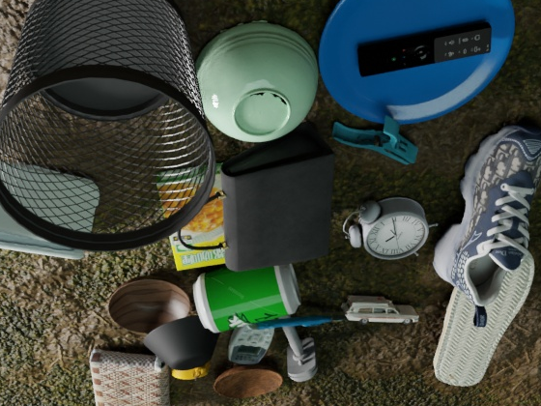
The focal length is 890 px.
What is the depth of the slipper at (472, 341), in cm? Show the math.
Opposite edges: (530, 253), (455, 386)
True size across the view ≈ 23.1 cm
Size in the image = √((530 − 455)² + (386 − 253)²) = 153 px
Depth = focal length × true size / size in the image = 890 × 23.1 / 153 = 134.4 cm
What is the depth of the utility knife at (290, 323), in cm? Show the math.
Opposite edges: (248, 325), (343, 319)
True size across the view ≈ 14.2 cm
Size in the image = √((343 − 248)² + (325 − 319)²) = 95 px
Depth = focal length × true size / size in the image = 890 × 14.2 / 95 = 133.0 cm
